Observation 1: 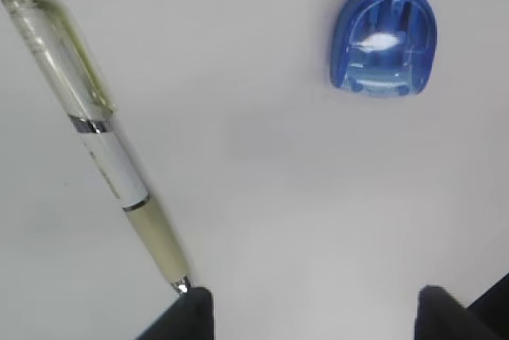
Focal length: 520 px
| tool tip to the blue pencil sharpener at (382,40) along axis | 0.091 metres. |
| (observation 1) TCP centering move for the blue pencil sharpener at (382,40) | 0.024 metres right / 0.055 metres up. |
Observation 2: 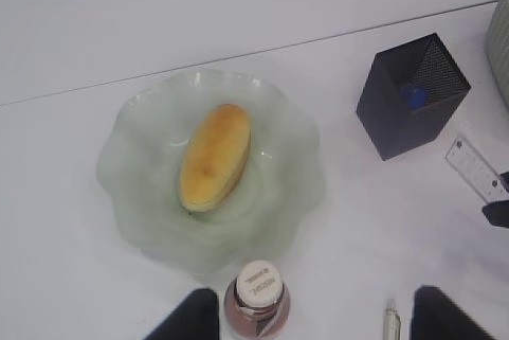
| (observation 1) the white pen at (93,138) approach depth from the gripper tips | 0.086 metres. |
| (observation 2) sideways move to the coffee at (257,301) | 0.037 metres left. |
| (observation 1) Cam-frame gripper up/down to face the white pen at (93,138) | Up. |
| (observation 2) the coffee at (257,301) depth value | 0.357 metres. |
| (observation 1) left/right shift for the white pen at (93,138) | 0.082 metres left. |
